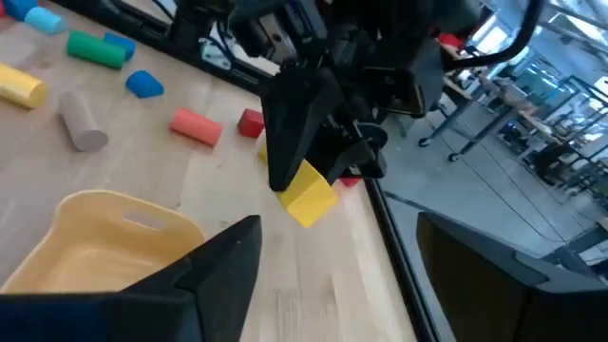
After a horizontal flip of the image, would the cube at pixel (252,118) sit on the right side of the yellow block at pixel (24,89)?

No

Suppose the picture is spun 180°: on which side of the yellow block at pixel (24,89) does the cube at pixel (252,118) land, right or left?

Left

If the camera were focused on the yellow block at pixel (24,89), would switching to the cube at pixel (252,118) mean focusing farther away?

Yes

